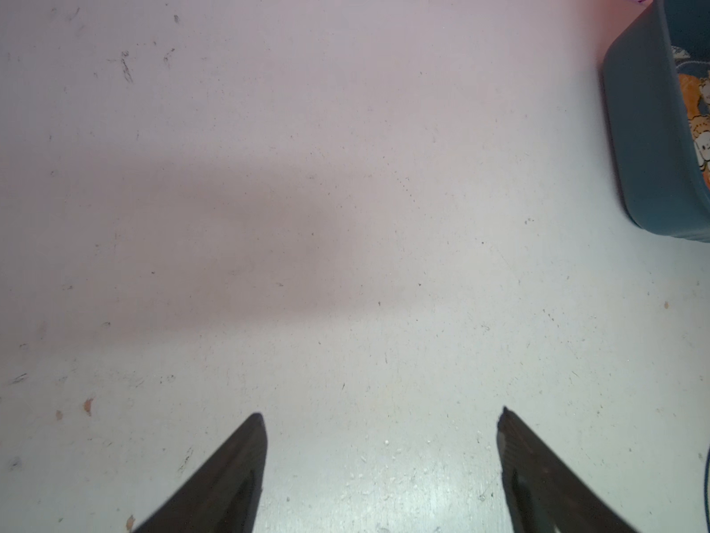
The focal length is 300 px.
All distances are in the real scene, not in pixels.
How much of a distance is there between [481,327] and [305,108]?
0.216 metres

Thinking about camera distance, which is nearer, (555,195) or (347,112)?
(347,112)

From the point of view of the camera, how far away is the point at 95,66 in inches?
8.19

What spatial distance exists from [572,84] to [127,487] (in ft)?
1.638

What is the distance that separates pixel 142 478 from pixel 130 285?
0.101 m

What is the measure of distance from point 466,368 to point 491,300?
5.8 cm

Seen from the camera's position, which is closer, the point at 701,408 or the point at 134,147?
the point at 134,147

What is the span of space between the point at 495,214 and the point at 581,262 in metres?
0.103

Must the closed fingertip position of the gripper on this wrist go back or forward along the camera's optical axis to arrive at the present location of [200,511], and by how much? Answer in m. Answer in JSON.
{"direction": "back", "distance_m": 0.029}

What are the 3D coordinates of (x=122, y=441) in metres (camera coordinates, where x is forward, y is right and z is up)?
(0.177, -0.127, -0.090)

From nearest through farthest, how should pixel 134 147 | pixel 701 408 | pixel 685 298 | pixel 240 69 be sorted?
pixel 134 147
pixel 240 69
pixel 701 408
pixel 685 298

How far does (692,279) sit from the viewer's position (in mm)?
305

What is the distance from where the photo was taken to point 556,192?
28.1cm

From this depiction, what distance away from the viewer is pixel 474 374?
228mm

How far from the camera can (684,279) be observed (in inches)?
11.88

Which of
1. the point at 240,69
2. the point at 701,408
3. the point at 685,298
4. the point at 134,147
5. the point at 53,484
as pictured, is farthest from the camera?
the point at 685,298

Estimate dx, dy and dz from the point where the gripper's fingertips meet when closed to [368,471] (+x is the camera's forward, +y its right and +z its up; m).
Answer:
(0.104, 0.002, -0.079)

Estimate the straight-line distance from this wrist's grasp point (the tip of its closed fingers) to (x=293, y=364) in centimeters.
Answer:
11.7

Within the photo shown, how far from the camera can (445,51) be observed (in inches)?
11.06

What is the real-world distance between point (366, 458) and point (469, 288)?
140 millimetres

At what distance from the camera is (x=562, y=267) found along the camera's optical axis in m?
0.266

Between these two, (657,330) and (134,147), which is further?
(657,330)

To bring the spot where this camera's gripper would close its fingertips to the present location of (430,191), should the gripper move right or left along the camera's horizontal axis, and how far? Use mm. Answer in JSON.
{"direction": "right", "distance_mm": 57}

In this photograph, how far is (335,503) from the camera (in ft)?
0.632

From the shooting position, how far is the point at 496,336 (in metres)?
0.238

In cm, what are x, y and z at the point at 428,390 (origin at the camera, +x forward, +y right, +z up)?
(21.8, 5.5, -8.6)

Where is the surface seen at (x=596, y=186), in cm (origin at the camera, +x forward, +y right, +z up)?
(29.5, 25.6, 8.0)
